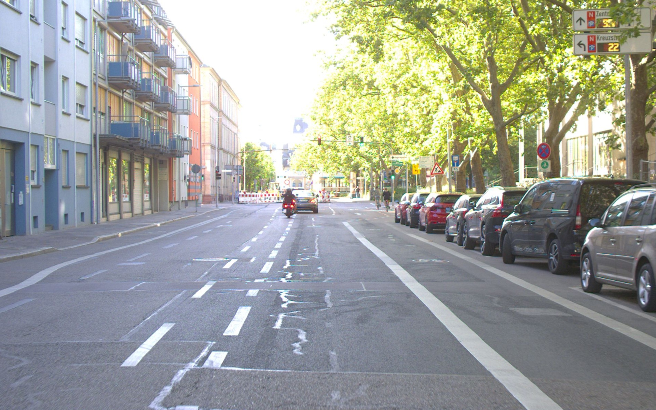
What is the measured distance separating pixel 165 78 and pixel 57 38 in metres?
21.3

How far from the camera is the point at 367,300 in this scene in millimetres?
15205

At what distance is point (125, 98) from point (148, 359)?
47232 mm

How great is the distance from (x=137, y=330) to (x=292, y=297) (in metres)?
3.89

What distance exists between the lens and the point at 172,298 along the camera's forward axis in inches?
606

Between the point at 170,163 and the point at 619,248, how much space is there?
62.8 meters

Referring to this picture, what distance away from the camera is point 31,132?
37.6 meters

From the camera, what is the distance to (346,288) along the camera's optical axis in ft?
56.4

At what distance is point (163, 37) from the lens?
62.5 meters

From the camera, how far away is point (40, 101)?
38606 millimetres

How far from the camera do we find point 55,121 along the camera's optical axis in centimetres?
4099

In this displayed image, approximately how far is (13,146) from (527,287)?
2102 centimetres

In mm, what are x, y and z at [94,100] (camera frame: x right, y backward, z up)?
(-9600, -48488, 4104)

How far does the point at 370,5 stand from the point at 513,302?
36.0m

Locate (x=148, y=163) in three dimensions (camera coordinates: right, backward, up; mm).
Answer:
(-9696, -63851, 2039)

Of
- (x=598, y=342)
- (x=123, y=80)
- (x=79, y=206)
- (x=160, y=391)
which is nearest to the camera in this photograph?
(x=160, y=391)

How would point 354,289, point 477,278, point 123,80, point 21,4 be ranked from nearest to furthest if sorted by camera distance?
point 354,289, point 477,278, point 21,4, point 123,80

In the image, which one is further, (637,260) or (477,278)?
(477,278)

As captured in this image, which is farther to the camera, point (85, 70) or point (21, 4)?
point (85, 70)

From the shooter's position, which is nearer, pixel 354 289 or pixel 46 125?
pixel 354 289

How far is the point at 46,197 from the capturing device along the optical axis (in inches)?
1559

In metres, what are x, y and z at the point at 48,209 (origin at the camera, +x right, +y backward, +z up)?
(-9.42, -39.72, -0.29)

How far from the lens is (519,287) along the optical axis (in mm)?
17720
